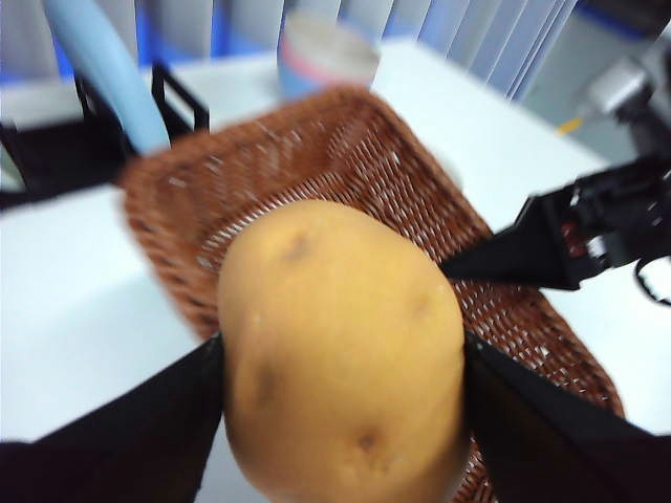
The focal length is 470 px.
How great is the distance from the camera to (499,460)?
0.104 m

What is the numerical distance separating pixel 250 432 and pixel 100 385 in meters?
0.340

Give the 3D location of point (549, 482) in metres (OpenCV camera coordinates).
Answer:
(0.037, 0.041, 0.085)

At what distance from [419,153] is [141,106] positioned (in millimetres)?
271

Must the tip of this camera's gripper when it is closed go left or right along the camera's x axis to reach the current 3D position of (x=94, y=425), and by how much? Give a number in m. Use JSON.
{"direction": "left", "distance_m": 0.043}

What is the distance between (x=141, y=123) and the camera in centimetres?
45.9

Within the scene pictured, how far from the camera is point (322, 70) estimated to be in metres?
0.653

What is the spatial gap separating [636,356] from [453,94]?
609 millimetres

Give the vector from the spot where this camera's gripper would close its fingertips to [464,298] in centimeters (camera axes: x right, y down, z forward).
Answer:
(8.5, 0.5, 20.0)

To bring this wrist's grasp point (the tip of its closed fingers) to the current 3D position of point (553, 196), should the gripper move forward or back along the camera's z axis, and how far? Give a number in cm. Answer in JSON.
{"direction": "forward", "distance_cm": 13.9}

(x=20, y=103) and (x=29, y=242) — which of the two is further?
(x=20, y=103)

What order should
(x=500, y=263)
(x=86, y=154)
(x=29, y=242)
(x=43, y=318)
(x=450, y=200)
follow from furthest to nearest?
(x=86, y=154) → (x=29, y=242) → (x=43, y=318) → (x=450, y=200) → (x=500, y=263)

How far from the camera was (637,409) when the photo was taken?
524 mm

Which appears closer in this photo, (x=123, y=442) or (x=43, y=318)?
(x=123, y=442)

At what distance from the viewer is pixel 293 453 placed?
0.097 meters

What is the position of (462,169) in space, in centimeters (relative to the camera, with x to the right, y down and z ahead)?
(19.5, -13.5, 77.7)

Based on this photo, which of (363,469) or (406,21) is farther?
(406,21)

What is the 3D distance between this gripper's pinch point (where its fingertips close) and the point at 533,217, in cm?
18.8

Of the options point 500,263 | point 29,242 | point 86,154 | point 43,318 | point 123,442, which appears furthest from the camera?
point 86,154

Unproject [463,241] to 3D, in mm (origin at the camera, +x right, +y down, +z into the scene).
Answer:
(86, -8, 342)

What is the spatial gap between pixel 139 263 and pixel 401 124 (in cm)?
29.7

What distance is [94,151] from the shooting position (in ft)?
1.819

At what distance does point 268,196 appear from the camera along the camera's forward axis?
0.357 meters

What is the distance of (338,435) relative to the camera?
0.095 metres

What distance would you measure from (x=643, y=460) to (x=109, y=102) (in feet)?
1.617

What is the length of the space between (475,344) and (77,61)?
486 millimetres

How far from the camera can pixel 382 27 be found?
99.4 cm
